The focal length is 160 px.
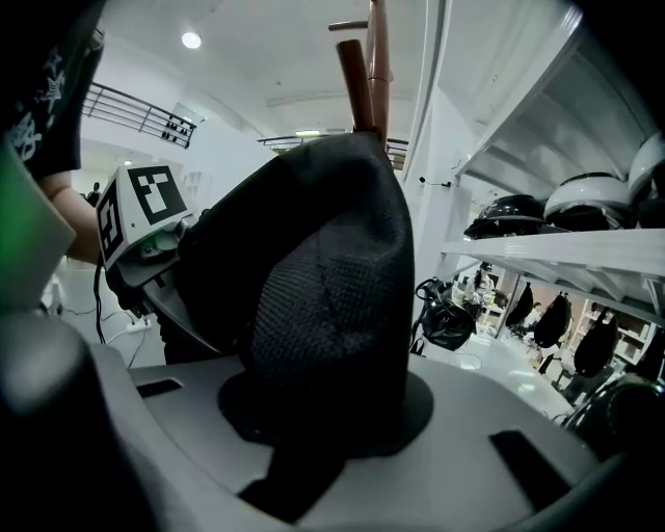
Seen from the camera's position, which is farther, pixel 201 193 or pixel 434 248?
pixel 201 193

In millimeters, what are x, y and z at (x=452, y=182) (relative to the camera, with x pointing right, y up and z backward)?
(643, 440, -672)

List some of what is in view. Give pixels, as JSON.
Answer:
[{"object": "pole", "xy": [377, 61]}, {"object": "mesh fabric", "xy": [323, 300]}]

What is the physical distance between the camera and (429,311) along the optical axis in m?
0.585

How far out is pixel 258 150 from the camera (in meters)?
2.293

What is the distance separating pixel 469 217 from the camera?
2.275 feet

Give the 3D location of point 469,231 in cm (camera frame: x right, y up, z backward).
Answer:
(48.6, 11.7, -45.4)

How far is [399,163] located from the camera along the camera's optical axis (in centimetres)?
313.6

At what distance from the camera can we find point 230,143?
92.16 inches

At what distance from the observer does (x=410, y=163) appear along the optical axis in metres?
2.200

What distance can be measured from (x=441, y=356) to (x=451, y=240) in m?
0.552

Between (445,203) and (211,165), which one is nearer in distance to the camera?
(445,203)

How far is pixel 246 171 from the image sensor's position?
7.606ft

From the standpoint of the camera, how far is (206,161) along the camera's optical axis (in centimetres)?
238.4

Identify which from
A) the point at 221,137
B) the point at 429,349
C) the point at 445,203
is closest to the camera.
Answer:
the point at 429,349

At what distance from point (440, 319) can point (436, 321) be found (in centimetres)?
1.8

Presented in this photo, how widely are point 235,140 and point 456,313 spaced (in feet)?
13.154

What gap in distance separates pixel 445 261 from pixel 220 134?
4.369m
